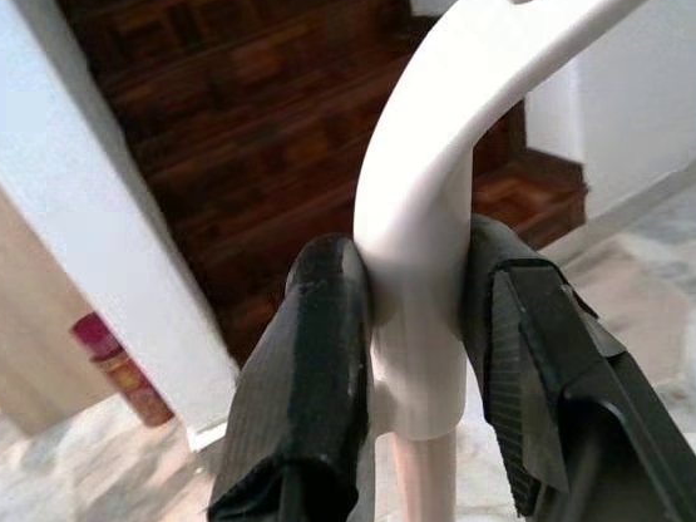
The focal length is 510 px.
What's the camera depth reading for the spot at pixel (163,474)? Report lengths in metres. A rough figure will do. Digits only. 1.08
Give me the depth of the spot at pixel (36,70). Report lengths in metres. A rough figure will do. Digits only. 0.66
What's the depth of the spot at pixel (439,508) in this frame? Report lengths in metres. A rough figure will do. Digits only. 0.13
